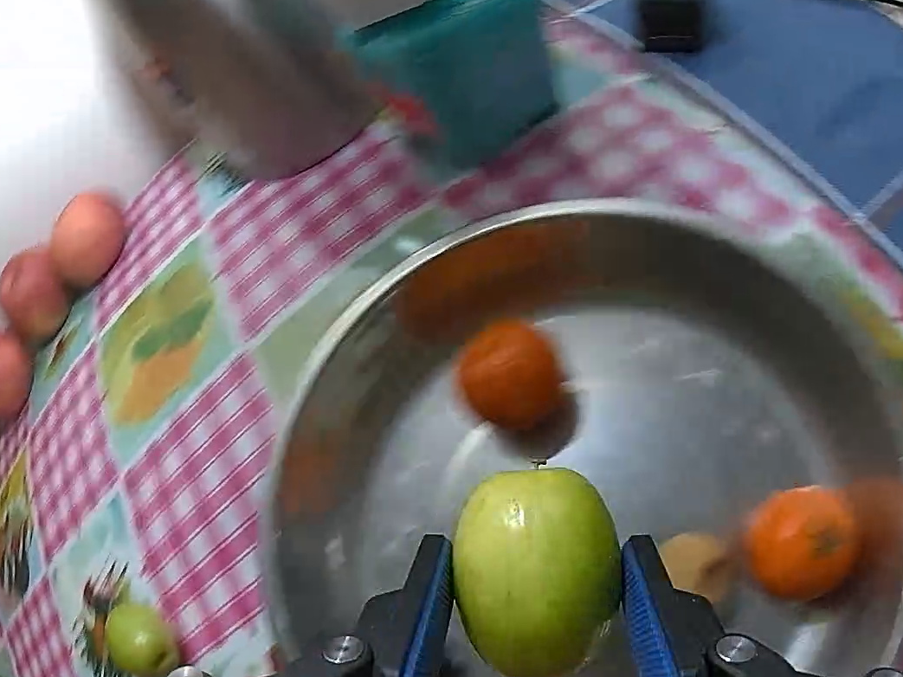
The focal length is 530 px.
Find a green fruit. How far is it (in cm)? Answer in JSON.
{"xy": [536, 555], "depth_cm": 9.8}
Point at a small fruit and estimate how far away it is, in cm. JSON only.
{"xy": [801, 536], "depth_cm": 14.4}
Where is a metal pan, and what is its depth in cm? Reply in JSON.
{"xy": [719, 387], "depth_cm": 19.2}
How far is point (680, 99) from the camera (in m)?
0.236
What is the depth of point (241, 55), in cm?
20.0
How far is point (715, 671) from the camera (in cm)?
6.9
